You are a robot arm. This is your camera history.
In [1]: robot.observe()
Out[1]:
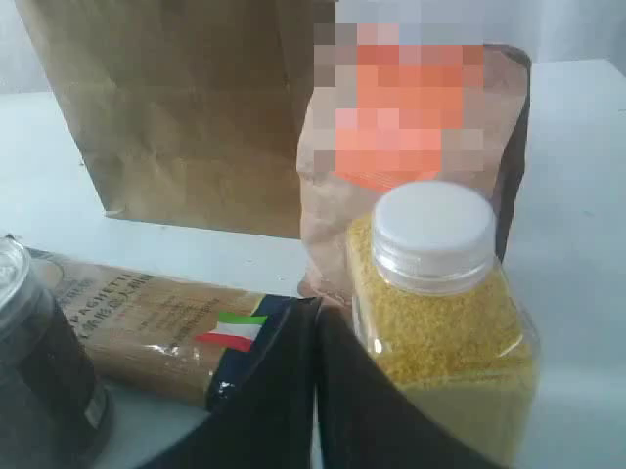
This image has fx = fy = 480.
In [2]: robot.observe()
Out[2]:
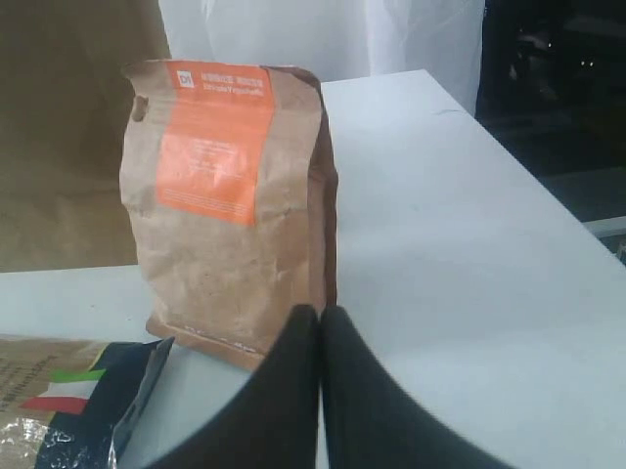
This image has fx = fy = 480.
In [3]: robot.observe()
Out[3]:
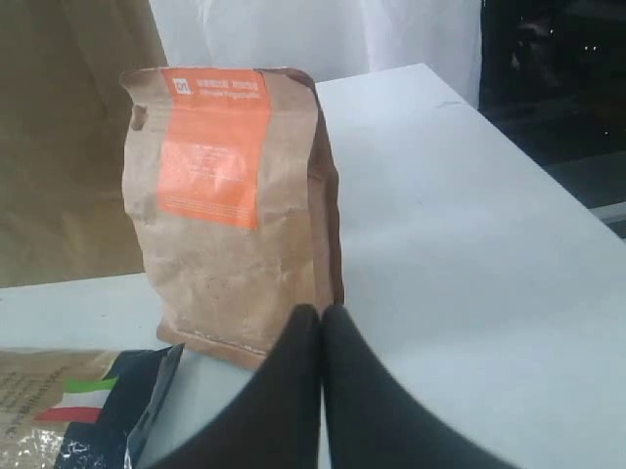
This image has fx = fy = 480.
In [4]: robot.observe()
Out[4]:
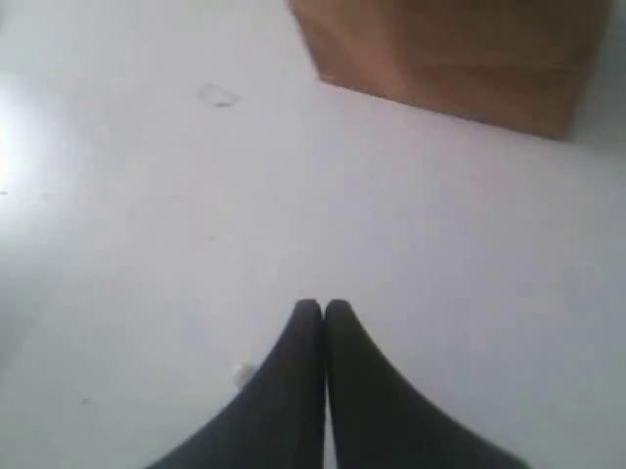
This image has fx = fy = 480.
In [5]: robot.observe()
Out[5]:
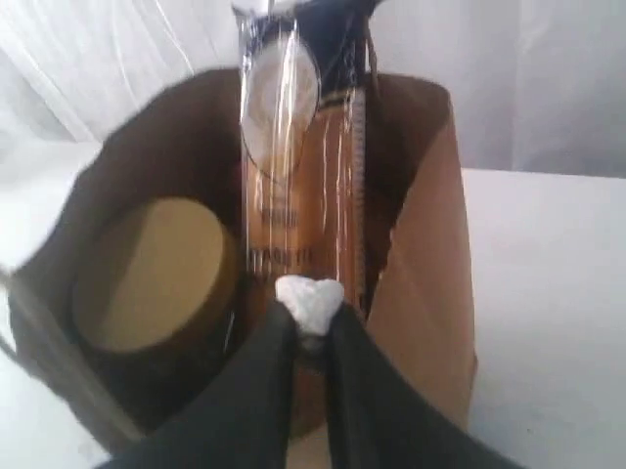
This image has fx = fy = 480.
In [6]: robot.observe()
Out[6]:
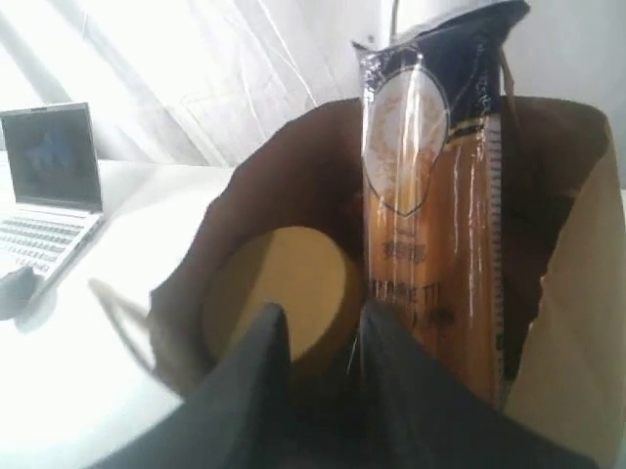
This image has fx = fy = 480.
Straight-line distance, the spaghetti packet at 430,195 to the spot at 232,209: 12.0 cm.
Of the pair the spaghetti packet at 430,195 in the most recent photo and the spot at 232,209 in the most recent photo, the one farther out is the spot at 232,209 in the most recent photo.
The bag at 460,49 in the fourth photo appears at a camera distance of 32.4 cm.
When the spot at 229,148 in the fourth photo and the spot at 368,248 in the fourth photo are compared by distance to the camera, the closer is the spot at 368,248 in the fourth photo.
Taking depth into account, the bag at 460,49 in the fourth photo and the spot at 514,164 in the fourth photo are 9.7 cm apart.
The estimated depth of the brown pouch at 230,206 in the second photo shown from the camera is 26.9 cm.
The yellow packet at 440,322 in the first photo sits 16.0 cm from the camera.
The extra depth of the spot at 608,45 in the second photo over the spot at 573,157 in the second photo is 55.9 cm.
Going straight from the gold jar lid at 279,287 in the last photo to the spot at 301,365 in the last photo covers 4.9 cm.
